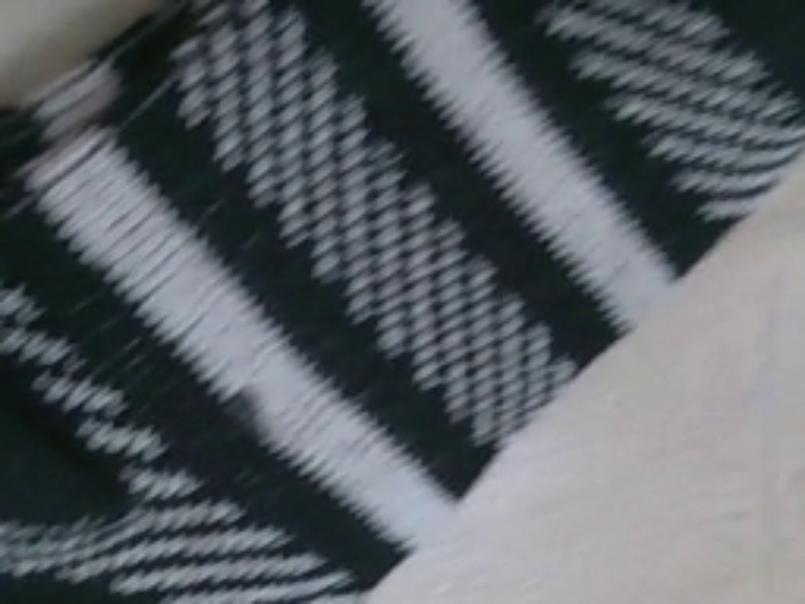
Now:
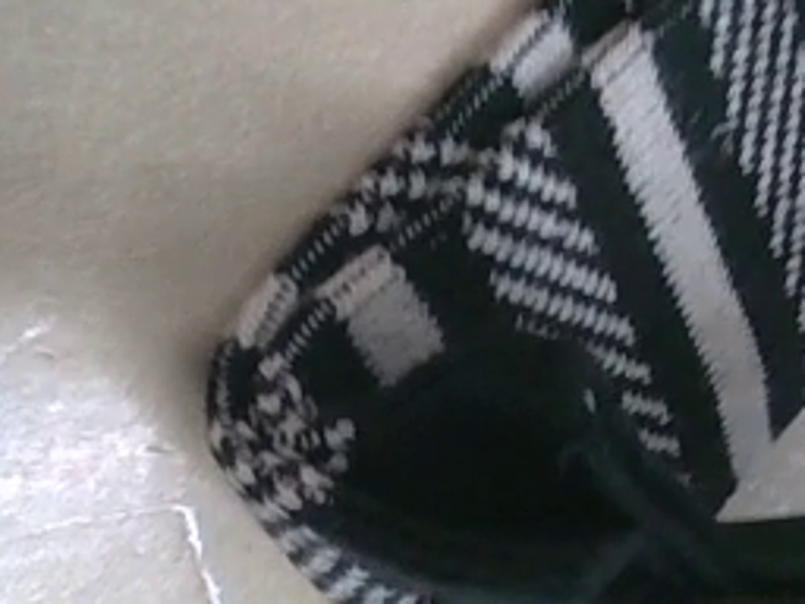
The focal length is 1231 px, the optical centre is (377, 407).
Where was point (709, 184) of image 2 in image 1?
moved
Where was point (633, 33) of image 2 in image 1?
moved
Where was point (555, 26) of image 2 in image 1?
moved
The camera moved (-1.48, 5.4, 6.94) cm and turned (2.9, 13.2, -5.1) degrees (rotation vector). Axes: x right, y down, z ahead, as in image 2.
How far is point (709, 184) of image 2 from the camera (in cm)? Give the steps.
Same point in image 1: it moved, so can't triangulate
Estimated depth: about 16.1 cm
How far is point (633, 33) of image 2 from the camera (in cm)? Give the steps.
Same point in image 1: it moved, so can't triangulate
Estimated depth: about 14.4 cm
